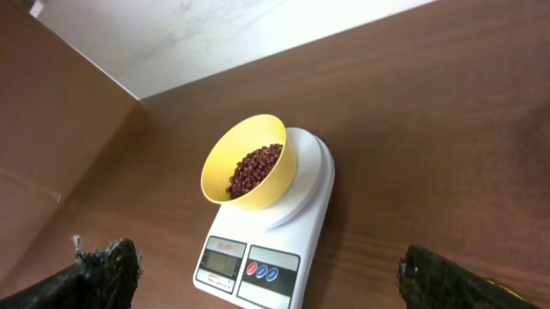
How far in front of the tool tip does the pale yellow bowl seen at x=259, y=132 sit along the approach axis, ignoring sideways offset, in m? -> Around 0.267 m
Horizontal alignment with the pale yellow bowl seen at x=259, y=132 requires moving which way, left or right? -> Left
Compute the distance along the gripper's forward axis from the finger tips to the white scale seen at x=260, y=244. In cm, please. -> Around 16.7 cm
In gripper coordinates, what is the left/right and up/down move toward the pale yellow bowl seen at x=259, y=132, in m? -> Left 0.019 m, down 0.053 m
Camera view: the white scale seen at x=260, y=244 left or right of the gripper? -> Left
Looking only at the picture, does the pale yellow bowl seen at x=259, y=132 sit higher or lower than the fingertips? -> Higher
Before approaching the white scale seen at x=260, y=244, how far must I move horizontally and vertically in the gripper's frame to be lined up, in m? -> Left 0.014 m, down 0.147 m
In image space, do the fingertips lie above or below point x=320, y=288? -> Above
